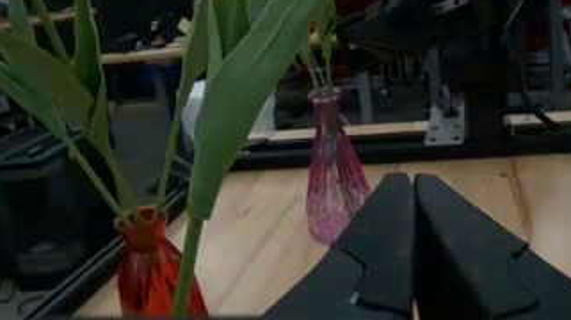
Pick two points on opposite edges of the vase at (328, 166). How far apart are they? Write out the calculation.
True size ≈ 5.1 cm
Edges: (309, 166), (361, 168)
Size in the image = √((361 − 309)² + (168 − 166)²) = 52 px
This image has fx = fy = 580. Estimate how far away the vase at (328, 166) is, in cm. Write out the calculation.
Distance = focal length × true size ÷ size in the image = 580 × 5.1 ÷ 52 = 56.9 cm
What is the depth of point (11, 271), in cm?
231.4
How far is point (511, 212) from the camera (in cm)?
58.4
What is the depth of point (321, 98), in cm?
55.0
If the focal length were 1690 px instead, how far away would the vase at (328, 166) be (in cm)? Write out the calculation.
Distance = focal length × true size ÷ size in the image = 1690 × 5.1 ÷ 52 = 165.8 cm
